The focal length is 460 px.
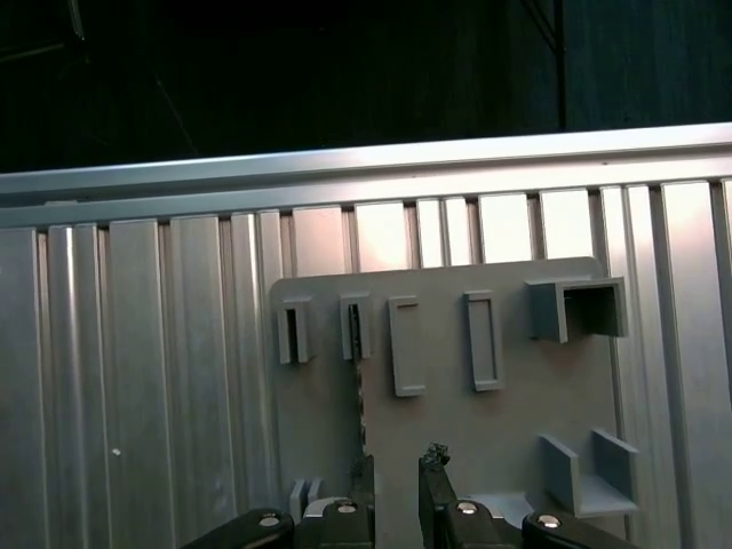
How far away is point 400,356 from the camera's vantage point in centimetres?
27.0

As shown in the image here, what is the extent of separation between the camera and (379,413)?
279 mm

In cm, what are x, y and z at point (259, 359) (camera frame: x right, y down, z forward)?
(-6.6, 5.0, 28.6)

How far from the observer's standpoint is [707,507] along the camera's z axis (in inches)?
11.10

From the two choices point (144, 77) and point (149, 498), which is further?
point (144, 77)

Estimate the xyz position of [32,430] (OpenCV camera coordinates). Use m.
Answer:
(-0.211, 0.095, 0.285)

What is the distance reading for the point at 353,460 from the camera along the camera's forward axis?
0.913 ft

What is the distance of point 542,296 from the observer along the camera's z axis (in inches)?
10.33

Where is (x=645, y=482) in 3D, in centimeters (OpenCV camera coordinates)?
(17.8, 12.7, 28.3)

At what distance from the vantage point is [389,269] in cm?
28.8

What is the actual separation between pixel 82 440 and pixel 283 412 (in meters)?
0.130

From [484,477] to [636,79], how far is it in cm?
125.7

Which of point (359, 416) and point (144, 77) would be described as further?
point (144, 77)

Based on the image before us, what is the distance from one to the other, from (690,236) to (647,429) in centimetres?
12.7

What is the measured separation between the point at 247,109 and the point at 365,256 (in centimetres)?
100.2

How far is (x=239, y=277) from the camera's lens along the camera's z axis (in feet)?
0.948

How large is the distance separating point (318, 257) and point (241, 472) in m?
0.144

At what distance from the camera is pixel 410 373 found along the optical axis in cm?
27.0

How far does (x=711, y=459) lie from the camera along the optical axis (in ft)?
0.929

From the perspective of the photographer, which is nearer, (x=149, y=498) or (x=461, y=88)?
(x=149, y=498)

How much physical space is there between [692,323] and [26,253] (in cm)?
43.0
